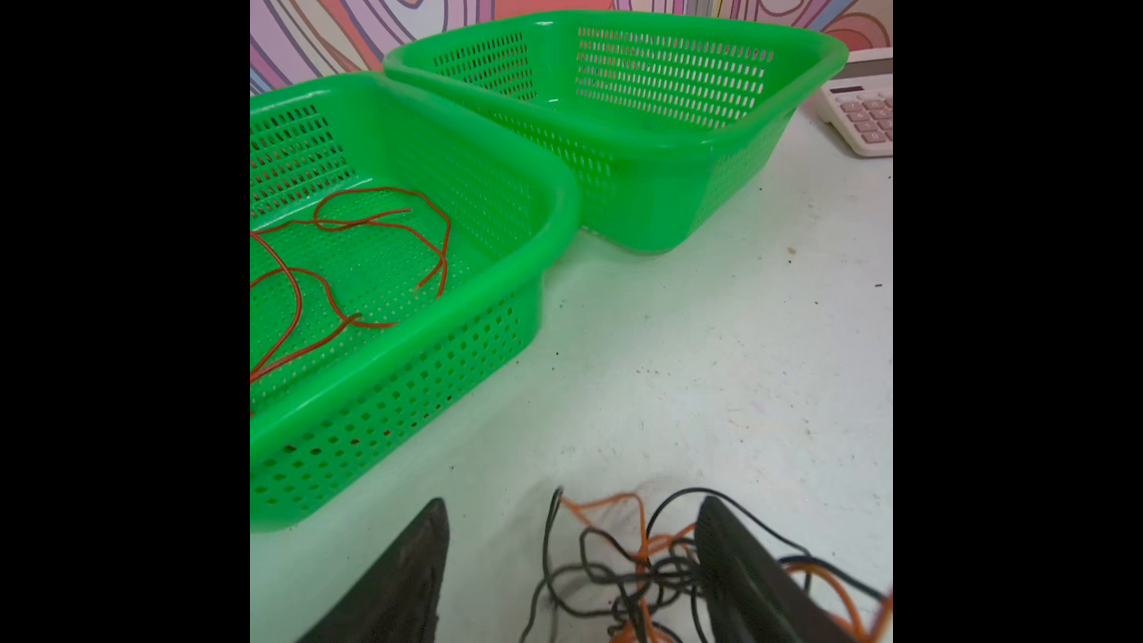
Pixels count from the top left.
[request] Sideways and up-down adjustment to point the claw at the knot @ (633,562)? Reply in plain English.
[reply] 30 millimeters to the right and 81 millimeters down.
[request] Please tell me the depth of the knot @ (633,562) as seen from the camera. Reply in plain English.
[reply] About 165 millimeters from the camera.
